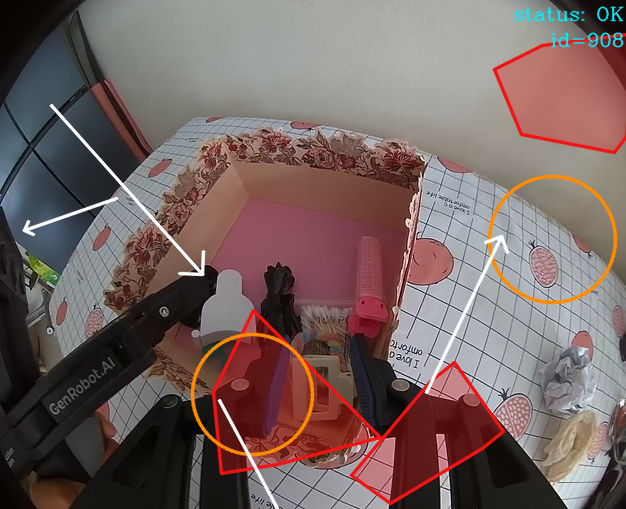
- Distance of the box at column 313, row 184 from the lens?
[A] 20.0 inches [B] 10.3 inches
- B
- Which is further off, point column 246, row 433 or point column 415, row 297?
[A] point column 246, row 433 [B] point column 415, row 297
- B
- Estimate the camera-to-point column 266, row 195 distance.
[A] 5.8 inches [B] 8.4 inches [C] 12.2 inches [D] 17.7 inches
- C
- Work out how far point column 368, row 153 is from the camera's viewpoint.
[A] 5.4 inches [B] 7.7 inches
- B
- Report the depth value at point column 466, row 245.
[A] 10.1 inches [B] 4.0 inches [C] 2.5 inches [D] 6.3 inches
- A
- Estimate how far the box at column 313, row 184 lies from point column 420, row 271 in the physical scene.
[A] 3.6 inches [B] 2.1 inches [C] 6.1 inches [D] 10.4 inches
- C
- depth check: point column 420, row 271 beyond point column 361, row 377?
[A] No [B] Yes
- B
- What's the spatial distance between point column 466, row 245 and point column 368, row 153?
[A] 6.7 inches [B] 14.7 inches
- A
